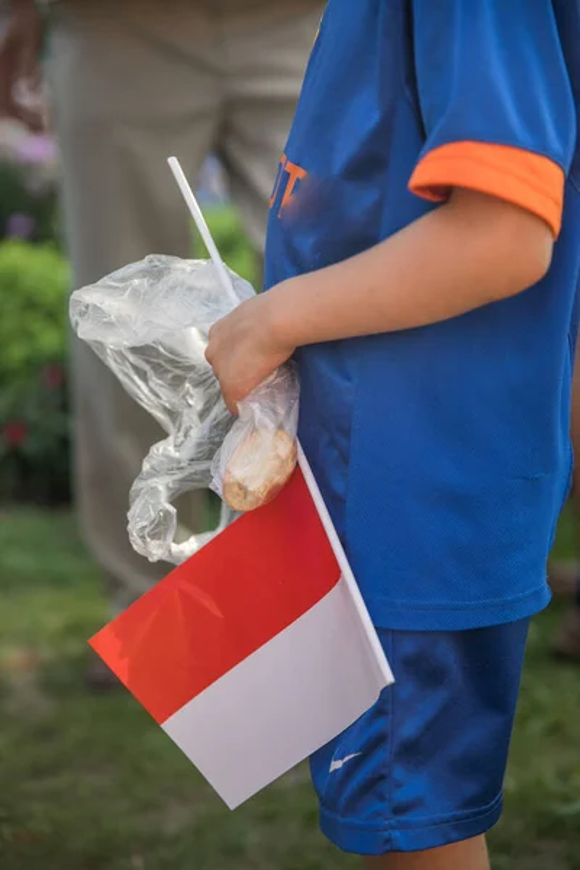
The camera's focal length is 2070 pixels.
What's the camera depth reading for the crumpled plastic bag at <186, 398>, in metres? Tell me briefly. 1.47 meters or so.
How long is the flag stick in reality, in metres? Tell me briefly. Roughly 0.38 meters.
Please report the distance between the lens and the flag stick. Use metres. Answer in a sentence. It's 1.36 meters away.
